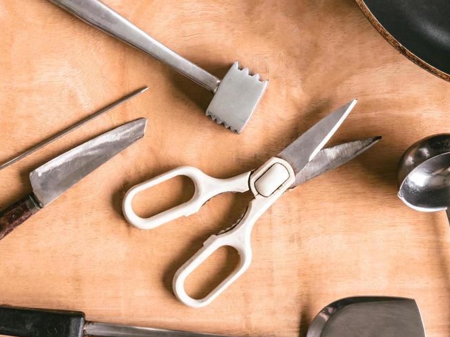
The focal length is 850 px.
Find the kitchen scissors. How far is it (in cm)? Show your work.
Location: (254, 183)
Opposite edges: (173, 278), (355, 103)
Span in the image = sqrt((355 - 173)**2 + (278 - 103)**2) = 252 px
Physical span ~ 19.5 cm
Depth = focal length * physical span / span in the image = 850 * 19.5 / 252 = 65.8 cm
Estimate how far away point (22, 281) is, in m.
0.668
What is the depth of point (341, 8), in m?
0.671
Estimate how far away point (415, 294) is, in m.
0.682
